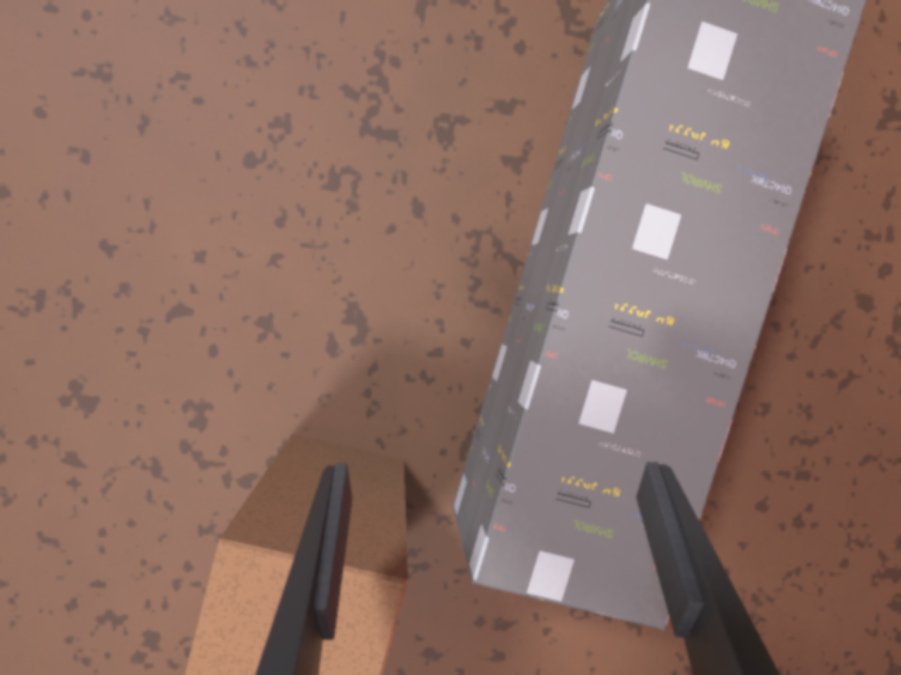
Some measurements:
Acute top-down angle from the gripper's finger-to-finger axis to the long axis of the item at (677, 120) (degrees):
74°
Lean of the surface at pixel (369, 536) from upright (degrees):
0°
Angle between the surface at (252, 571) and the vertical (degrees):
90°
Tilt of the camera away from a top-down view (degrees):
7°
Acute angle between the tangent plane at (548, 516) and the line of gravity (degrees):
90°
